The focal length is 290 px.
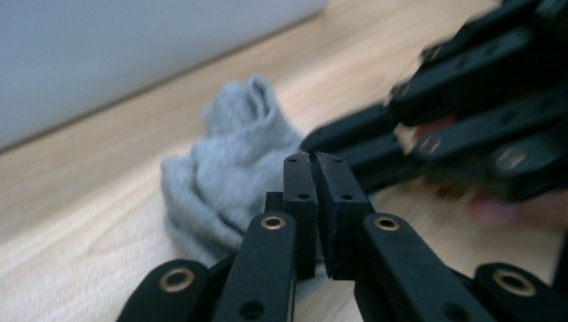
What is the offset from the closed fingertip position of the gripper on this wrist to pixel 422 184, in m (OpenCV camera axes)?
(0.064, 0.005, 0.041)

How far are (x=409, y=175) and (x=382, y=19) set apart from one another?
21.6cm

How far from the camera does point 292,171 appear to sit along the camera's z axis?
0.088 metres

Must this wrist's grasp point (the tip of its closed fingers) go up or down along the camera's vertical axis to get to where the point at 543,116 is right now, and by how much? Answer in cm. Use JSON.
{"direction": "up", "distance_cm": 2.0}

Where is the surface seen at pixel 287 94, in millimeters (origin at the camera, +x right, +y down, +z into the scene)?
(2, -42, 182)

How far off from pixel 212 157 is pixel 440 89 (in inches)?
3.42

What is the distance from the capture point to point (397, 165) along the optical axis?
103mm

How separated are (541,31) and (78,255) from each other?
0.587ft

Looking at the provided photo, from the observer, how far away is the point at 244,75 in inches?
7.33

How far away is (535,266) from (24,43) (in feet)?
0.770

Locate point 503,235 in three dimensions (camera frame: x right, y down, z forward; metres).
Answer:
(0.108, 0.037, 0.143)

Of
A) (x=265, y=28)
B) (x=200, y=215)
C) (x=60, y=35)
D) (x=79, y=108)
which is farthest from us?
(x=265, y=28)

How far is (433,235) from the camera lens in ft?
0.446

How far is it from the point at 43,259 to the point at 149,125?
73 mm

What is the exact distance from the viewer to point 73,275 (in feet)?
0.338

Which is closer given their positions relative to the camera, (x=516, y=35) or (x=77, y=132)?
(x=516, y=35)

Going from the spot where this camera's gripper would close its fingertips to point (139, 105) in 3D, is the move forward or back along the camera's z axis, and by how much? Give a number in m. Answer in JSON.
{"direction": "forward", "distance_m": 0.044}

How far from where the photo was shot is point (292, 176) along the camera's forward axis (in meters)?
0.084

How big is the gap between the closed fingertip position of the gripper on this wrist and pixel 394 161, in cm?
3.2

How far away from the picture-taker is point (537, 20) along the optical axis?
9.6cm

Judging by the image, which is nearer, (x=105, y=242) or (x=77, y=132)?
(x=105, y=242)

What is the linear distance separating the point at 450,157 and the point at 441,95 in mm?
29

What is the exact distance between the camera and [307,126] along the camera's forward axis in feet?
0.547

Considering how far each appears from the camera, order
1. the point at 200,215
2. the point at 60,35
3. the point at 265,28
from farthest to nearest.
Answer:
the point at 265,28
the point at 60,35
the point at 200,215

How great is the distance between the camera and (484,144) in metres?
0.089

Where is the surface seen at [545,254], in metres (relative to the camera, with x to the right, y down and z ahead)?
(0.127, 0.045, 0.140)

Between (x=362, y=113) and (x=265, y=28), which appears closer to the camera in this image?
(x=362, y=113)
